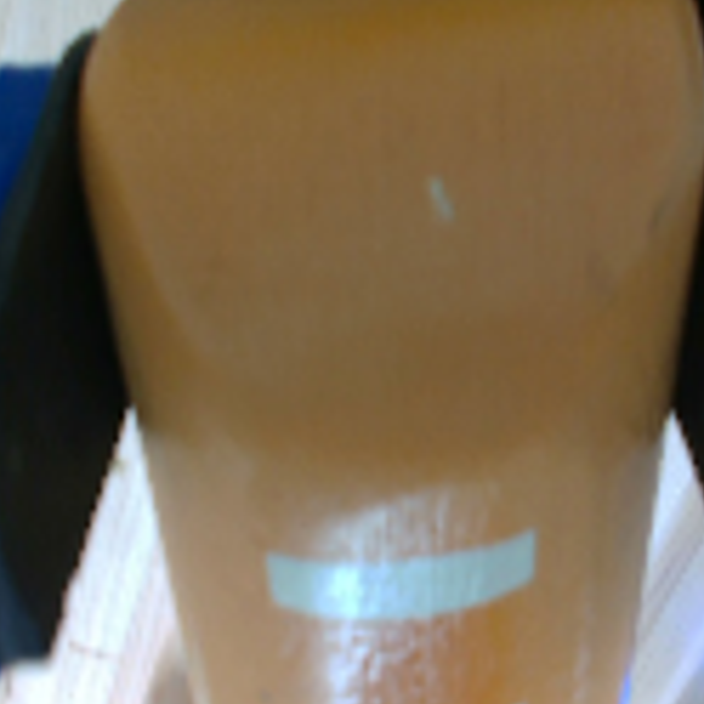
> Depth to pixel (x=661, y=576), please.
It's roughly 43.8 cm from the lens.
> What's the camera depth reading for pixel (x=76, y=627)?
It's 47.1 cm away.
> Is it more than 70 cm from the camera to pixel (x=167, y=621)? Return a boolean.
False
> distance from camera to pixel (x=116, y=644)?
48.2 cm, roughly.
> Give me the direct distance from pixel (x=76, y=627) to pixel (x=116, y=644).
Somewhere around 2.8 cm.
